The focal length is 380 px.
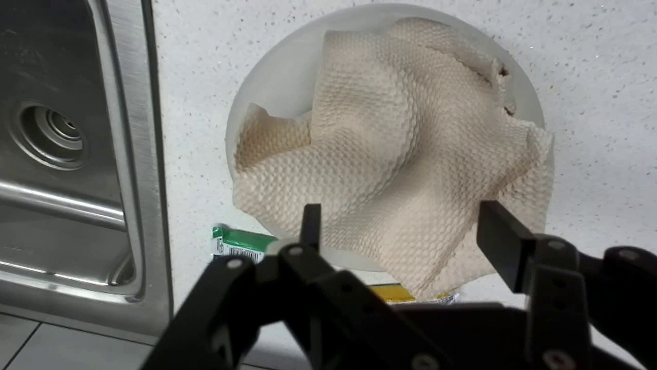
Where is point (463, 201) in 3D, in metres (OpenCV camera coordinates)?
(0.064, 0.007, 0.181)

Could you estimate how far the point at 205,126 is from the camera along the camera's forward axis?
338mm

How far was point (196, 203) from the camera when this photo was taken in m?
0.397

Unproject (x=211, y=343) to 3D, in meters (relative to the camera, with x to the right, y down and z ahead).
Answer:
(-0.027, 0.035, 0.085)

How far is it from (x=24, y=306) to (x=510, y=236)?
2.214 ft

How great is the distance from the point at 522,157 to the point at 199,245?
1.195 feet

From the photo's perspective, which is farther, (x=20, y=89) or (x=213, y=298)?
(x=20, y=89)

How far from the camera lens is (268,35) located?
0.283m

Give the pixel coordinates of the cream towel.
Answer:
[400,149]

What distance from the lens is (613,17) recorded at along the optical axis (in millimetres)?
251

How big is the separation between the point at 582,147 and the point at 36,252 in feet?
2.171

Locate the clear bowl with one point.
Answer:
[287, 71]

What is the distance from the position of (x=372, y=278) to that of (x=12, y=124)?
529 mm

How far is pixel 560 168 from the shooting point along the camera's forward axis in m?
0.324

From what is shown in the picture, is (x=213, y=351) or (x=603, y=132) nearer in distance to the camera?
(x=213, y=351)

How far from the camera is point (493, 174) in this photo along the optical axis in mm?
179

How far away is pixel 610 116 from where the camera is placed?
0.291 metres

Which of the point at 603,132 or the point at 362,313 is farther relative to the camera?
the point at 603,132

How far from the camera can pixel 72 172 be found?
547 mm
